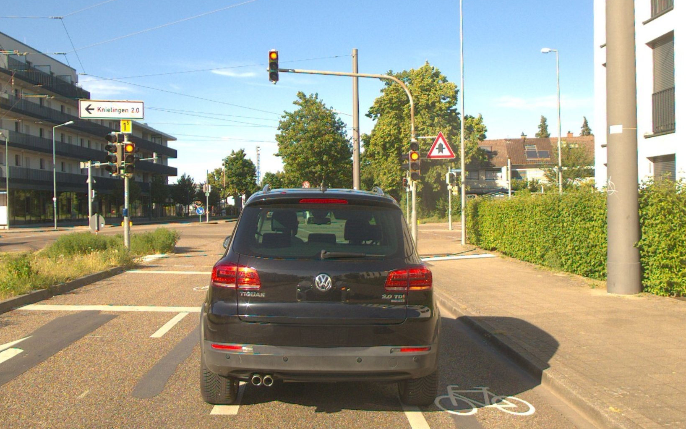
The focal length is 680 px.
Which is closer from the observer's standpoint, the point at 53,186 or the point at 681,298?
the point at 681,298

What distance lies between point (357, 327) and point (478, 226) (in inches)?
694

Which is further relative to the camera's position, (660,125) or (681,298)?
(660,125)

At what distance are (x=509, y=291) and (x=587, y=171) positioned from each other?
54.3 m

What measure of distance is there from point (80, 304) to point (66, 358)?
370 cm

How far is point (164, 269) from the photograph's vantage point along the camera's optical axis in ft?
53.3

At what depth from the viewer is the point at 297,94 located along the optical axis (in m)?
68.8

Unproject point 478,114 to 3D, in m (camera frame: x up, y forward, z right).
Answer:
(7.20, 51.13, 10.24)

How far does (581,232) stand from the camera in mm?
13397

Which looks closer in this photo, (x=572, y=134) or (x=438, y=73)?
(x=438, y=73)

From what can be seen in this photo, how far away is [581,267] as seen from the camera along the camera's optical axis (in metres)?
13.4

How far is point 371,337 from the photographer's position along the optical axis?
4.78 m

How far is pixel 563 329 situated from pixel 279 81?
13187mm

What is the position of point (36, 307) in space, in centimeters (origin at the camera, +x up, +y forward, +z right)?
(-132, 1008, -458)

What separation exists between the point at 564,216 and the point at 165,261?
10.6 m

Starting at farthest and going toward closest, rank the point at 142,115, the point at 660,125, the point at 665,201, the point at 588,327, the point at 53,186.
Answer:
the point at 53,186, the point at 142,115, the point at 660,125, the point at 665,201, the point at 588,327

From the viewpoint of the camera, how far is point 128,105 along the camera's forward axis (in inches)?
753

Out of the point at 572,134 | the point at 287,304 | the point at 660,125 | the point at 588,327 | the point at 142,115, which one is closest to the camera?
the point at 287,304

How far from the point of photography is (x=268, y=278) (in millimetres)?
4637

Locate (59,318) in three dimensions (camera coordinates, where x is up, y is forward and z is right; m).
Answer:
(-1.35, 9.23, -3.87)

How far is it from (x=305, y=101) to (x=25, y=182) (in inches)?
1061

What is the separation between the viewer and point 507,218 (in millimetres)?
18703

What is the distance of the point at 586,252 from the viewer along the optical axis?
13248 mm
